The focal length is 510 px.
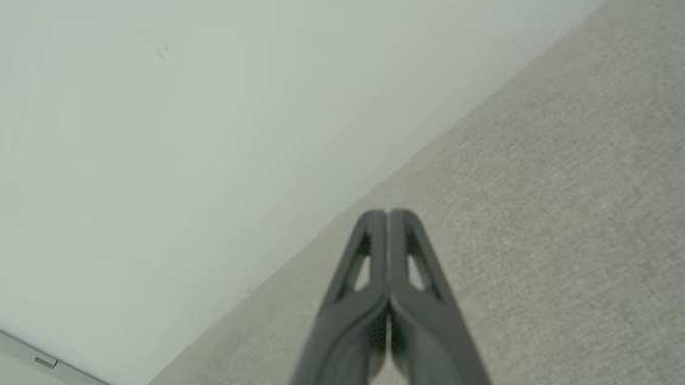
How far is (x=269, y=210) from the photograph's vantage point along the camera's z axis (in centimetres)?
75.3

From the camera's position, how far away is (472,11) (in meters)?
0.568

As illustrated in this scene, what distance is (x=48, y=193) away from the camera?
787mm

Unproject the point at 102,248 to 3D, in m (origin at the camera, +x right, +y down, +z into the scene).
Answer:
(-0.379, 0.089, 0.836)

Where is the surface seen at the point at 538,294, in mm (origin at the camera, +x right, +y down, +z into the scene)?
(94, 49, 236)

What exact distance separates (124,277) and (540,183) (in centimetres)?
76.4

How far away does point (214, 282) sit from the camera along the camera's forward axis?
0.847m

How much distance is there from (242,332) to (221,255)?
31.5 centimetres

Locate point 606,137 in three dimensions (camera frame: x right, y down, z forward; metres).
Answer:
(0.146, -0.031, 0.270)

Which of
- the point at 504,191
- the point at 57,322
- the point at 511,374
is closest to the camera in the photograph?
the point at 511,374

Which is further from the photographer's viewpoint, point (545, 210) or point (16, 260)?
point (16, 260)

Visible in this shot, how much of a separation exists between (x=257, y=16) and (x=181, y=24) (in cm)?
9.4

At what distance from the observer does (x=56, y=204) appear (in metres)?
0.796

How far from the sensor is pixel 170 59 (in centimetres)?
64.9

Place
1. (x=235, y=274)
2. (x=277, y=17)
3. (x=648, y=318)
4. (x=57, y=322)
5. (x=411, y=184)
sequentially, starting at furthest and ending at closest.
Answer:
(x=57, y=322) → (x=235, y=274) → (x=277, y=17) → (x=411, y=184) → (x=648, y=318)

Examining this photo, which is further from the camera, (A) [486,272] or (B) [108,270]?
(B) [108,270]

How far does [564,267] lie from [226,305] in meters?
0.724

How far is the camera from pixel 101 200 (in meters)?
0.782

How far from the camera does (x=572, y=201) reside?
25.8 cm

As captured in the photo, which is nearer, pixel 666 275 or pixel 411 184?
pixel 666 275

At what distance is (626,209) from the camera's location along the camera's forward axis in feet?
0.744

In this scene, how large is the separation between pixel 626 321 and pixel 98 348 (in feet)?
3.283

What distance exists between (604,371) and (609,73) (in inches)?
7.86
